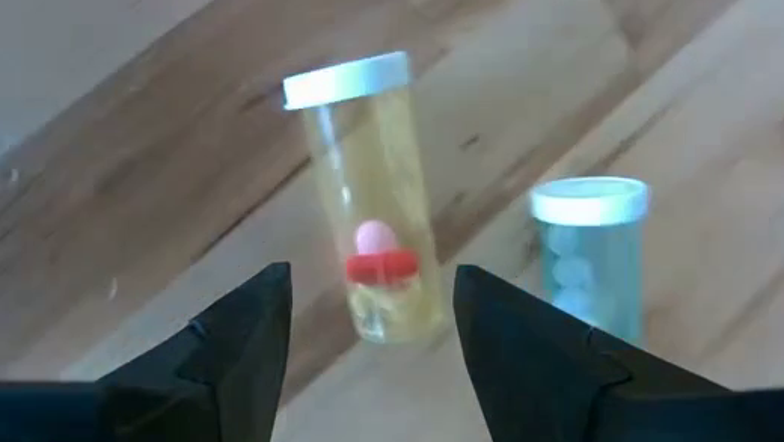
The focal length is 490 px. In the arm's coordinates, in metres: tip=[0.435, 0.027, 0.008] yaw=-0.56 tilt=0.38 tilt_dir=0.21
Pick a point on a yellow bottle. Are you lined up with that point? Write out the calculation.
Yellow bottle: pixel (350, 94)
Where the gripper would land: (369, 279)
Offset right in the picture ≈ -0.007 m
Offset up in the picture ≈ 0.043 m
Picture right, in the arm's axes = (cos(yaw), sin(yaw)) = (cos(-0.56), sin(-0.56)) = (0.847, -0.531)
Picture up, in the arm's axes = (-sin(yaw), cos(yaw)) = (0.531, 0.847)
Move = offset right · picture right + offset up · picture up = -0.007 · (0.847, -0.531) + 0.043 · (0.531, 0.847) = (0.017, 0.040) m
New position = tip + move = (0.435, 0.027) + (0.017, 0.040) = (0.452, 0.067) m
Length of the move = √(0.017² + 0.040²) = 0.043 m
Lined up (within 0.02 m)? 0.043 ≥ 0.02, so no
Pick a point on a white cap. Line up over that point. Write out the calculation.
White cap: pixel (373, 76)
Where the gripper would land: (369, 279)
Offset right in the picture ≈ -0.002 m
Offset up in the picture ≈ 0.047 m
Picture right, in the arm's axes = (cos(yaw), sin(yaw)) = (cos(-0.56), sin(-0.56)) = (0.847, -0.531)
Picture up, in the arm's axes = (-sin(yaw), cos(yaw)) = (0.531, 0.847)
Move = offset right · picture right + offset up · picture up = -0.002 · (0.847, -0.531) + 0.047 · (0.531, 0.847) = (0.023, 0.041) m
New position = tip + move = (0.435, 0.027) + (0.023, 0.041) = (0.458, 0.068) m
Length of the move = √(0.023² + 0.041²) = 0.047 m
Lined up to begin with (within 0.02 m)? 0.047 ≥ 0.02, so no
